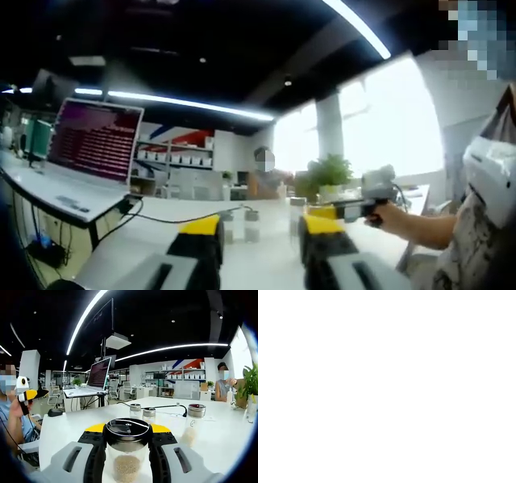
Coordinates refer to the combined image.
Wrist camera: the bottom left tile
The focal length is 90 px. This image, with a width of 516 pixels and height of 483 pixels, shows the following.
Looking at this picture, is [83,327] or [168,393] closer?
[83,327]

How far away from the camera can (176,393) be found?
1.250 meters

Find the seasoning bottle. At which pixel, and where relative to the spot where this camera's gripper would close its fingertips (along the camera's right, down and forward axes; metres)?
(127, 450), offset (-0.013, 0.020, -0.049)

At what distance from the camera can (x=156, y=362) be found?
5561 mm

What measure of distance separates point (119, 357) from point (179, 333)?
3635 mm

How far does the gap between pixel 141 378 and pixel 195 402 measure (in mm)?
5086

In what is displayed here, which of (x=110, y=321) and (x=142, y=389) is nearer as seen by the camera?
(x=110, y=321)

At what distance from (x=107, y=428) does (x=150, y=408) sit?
0.233 metres

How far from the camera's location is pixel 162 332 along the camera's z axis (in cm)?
267.4

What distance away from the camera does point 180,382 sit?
1.244 metres

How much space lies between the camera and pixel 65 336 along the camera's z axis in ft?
7.618

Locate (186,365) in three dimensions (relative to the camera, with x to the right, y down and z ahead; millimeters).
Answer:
(3501, -1278, 4183)

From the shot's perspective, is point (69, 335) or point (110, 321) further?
point (69, 335)

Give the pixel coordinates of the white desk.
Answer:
(225,439)

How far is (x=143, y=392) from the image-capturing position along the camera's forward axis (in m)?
3.477

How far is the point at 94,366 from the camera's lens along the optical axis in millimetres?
743

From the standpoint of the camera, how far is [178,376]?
174.65 inches

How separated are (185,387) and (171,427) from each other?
1161mm

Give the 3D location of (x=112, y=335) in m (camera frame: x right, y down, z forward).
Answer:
(-0.569, -1.822, 2.589)
